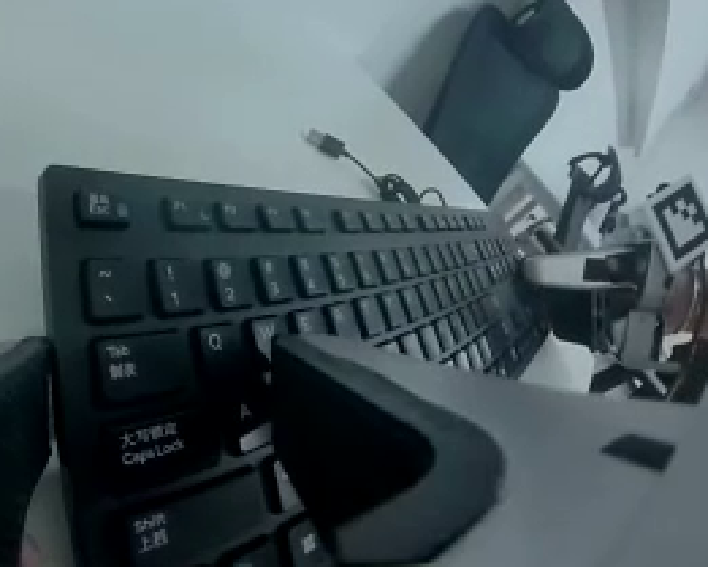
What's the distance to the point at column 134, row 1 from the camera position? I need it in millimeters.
256 millimeters
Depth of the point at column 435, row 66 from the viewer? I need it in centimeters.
85.3 centimeters
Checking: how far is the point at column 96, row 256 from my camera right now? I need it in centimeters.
9.4 centimeters
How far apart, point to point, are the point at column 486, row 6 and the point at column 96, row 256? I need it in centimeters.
89.7 centimeters
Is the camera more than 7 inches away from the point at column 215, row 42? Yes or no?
Yes
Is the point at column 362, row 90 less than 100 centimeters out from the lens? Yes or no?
Yes
